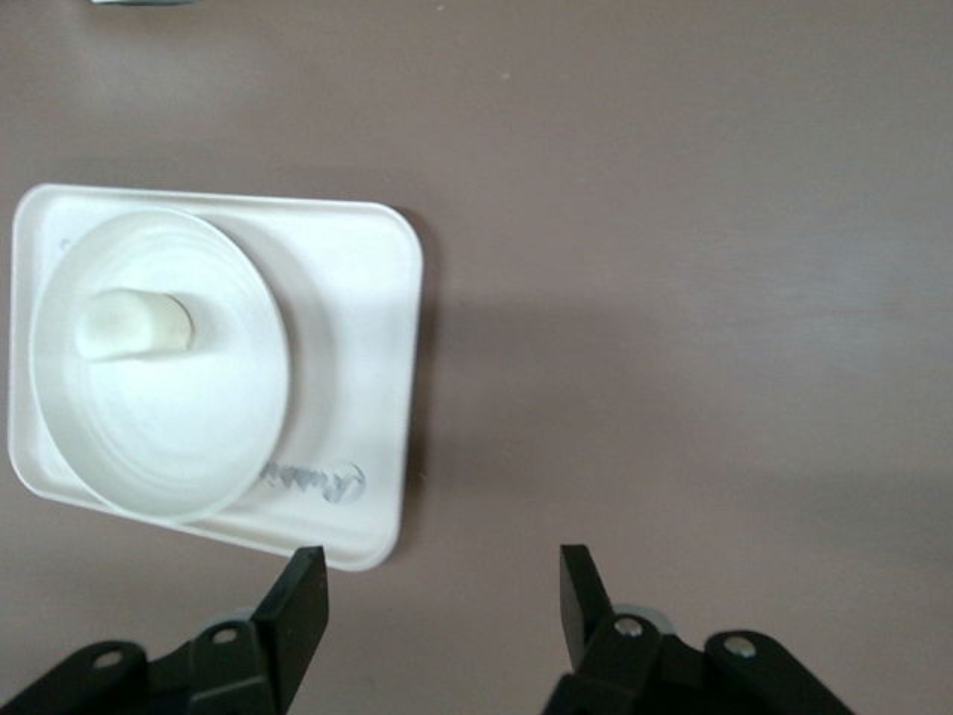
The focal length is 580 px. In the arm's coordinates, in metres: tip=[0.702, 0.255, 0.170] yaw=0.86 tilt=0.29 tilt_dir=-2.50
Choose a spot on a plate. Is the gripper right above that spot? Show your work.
Plate: pixel (151, 446)
Where the gripper would land: (542, 449)
Error right in the picture: about -0.268 m
Error up in the picture: about -0.009 m
Picture right, in the arm's axes = (cos(yaw), sin(yaw)) = (cos(0.86), sin(0.86)) = (0.652, 0.758)
Picture up, in the arm's axes = (-sin(yaw), cos(yaw)) = (-0.758, 0.652)
Move = error right * picture right + error up * picture up = -0.268 * (0.652, 0.758) + (-0.009) * (-0.758, 0.652) = (-0.168, -0.209) m
New position = tip + move = (0.702, 0.255) + (-0.168, -0.209) = (0.534, 0.046) m
Length of the move = sqrt((-0.168)^2 + (-0.209)^2) = 0.268 m
Lined up (within 0.02 m)? 0.268 >= 0.02, so no
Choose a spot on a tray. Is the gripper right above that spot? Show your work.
Tray: pixel (367, 389)
Where the gripper would land: (542, 449)
Error right in the picture: about -0.106 m
Error up in the picture: about 0.033 m
Picture right, in the arm's axes = (cos(yaw), sin(yaw)) = (cos(0.86), sin(0.86)) = (0.652, 0.758)
Picture up, in the arm's axes = (-sin(yaw), cos(yaw)) = (-0.758, 0.652)
Move = error right * picture right + error up * picture up = -0.106 * (0.652, 0.758) + 0.033 * (-0.758, 0.652) = (-0.094, -0.059) m
New position = tip + move = (0.702, 0.255) + (-0.094, -0.059) = (0.608, 0.196) m
Length of the move = sqrt((-0.094)^2 + (-0.059)^2) = 0.111 m
Lined up (within 0.02 m)? 0.111 >= 0.02, so no
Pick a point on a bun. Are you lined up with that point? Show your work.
Bun: pixel (131, 322)
Where the gripper would land: (542, 449)
Error right in the picture: about -0.237 m
Error up in the picture: about 0.074 m
Picture right, in the arm's axes = (cos(yaw), sin(yaw)) = (cos(0.86), sin(0.86)) = (0.652, 0.758)
Picture up, in the arm's axes = (-sin(yaw), cos(yaw)) = (-0.758, 0.652)
Move = error right * picture right + error up * picture up = -0.237 * (0.652, 0.758) + 0.074 * (-0.758, 0.652) = (-0.211, -0.131) m
New position = tip + move = (0.702, 0.255) + (-0.211, -0.131) = (0.491, 0.124) m
Length of the move = sqrt((-0.211)^2 + (-0.131)^2) = 0.248 m
Lined up (within 0.02 m)? 0.248 >= 0.02, so no
